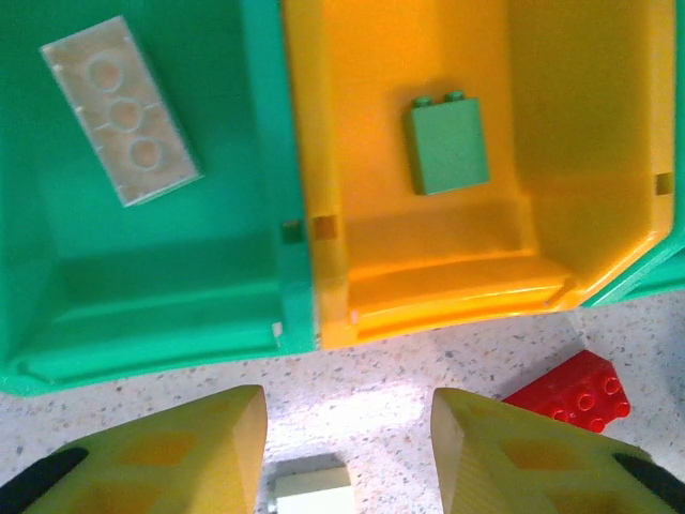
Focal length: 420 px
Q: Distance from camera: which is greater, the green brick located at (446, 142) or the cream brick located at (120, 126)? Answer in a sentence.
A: The green brick is the farther one.
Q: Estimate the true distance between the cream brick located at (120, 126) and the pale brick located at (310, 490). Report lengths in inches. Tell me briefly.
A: Around 7.3 inches, point to point.
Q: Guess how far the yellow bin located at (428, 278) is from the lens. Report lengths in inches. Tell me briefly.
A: Roughly 7.1 inches.
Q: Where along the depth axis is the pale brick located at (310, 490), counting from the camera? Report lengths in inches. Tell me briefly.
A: Around 8.1 inches.
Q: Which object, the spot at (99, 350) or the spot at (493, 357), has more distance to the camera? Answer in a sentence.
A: The spot at (493, 357) sits farther back.
